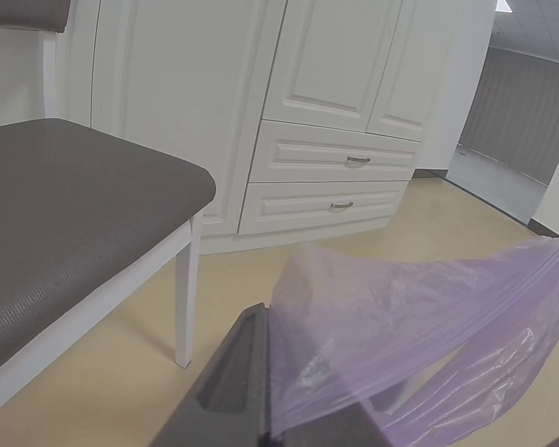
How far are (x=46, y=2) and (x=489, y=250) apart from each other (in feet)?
6.459

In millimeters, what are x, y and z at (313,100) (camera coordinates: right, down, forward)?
(98, -334, 678)

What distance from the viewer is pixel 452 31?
763 millimetres

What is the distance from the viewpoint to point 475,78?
1921 millimetres

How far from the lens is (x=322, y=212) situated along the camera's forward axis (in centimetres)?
96.0

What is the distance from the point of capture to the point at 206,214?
739mm

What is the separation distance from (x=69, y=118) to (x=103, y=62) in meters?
0.138

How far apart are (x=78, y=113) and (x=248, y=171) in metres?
0.445

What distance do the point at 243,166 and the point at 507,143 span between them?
6317 mm

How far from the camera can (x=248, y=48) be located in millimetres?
515

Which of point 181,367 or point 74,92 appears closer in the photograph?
point 74,92

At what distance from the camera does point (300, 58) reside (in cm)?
58.6

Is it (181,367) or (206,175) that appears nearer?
(206,175)

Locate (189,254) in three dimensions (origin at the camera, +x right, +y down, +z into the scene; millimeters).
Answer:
(-122, 45, 355)

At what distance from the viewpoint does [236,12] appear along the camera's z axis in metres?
0.454

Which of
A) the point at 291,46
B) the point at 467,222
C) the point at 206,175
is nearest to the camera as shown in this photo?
the point at 206,175

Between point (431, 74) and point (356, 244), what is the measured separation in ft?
2.443

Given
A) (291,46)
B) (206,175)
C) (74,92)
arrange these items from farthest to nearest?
1. (291,46)
2. (74,92)
3. (206,175)

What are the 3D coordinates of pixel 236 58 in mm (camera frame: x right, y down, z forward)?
(-95, -368, 518)

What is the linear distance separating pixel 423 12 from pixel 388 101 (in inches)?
13.77

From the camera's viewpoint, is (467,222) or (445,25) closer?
(445,25)

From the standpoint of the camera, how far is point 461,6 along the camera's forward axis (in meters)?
0.714

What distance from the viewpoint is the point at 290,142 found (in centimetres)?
72.1
